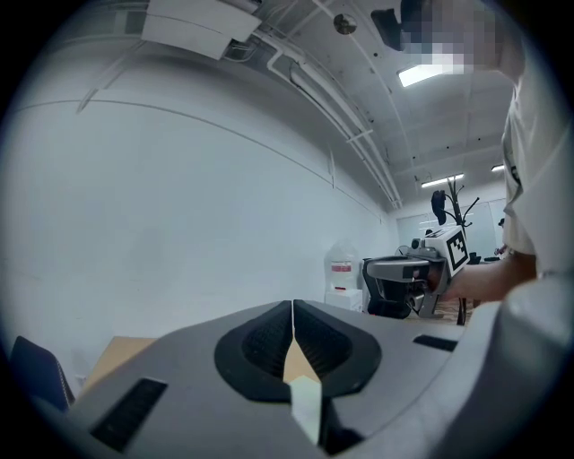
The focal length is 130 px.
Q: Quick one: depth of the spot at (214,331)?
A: Depth: 6.2 cm.
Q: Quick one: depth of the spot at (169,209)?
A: Depth: 57.7 cm.
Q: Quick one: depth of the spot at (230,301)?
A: Depth: 71.7 cm.
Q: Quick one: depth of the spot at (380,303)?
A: Depth: 143.2 cm.
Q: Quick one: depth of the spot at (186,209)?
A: Depth: 64.3 cm.
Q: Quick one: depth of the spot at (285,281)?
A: Depth: 100.6 cm.
